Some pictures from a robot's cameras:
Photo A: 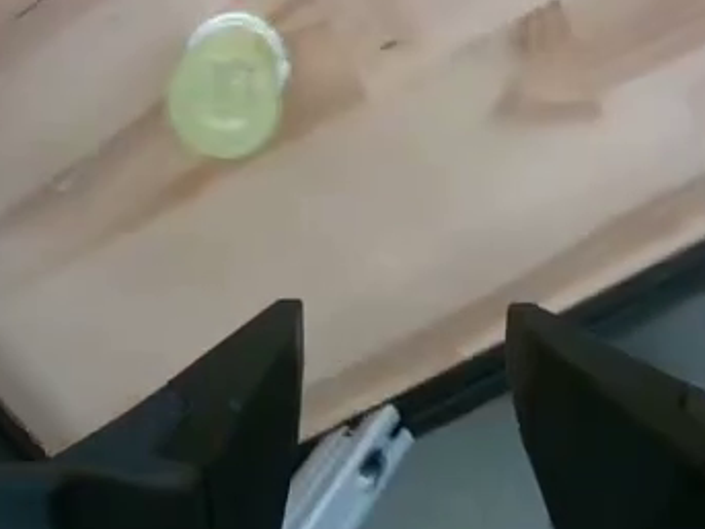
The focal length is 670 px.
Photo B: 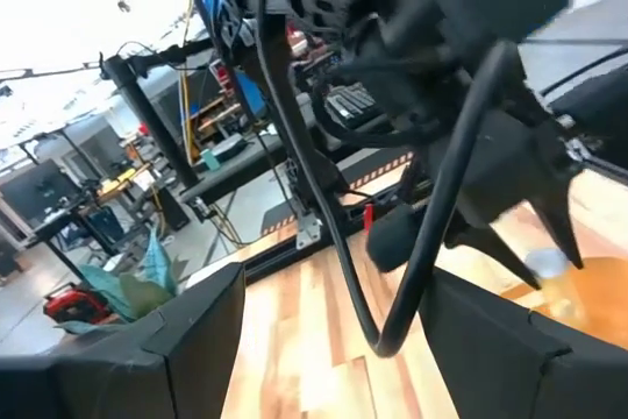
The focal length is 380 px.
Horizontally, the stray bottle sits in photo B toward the right.
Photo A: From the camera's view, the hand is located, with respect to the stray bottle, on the right.
